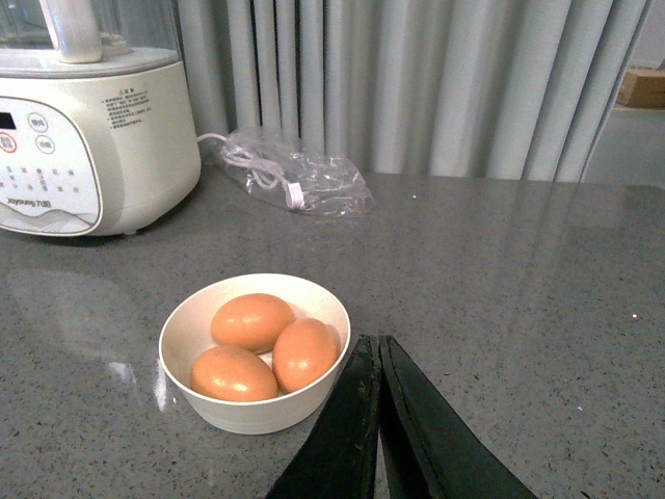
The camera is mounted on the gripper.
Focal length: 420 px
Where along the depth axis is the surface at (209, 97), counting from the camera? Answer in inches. 23.5 in.
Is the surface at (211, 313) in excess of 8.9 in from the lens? Yes.
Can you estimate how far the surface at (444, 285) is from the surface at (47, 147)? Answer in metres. 0.378 m.
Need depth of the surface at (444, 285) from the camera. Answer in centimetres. 39.0 cm.
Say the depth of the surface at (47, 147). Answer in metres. 0.360 m.
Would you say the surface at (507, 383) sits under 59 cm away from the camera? Yes.
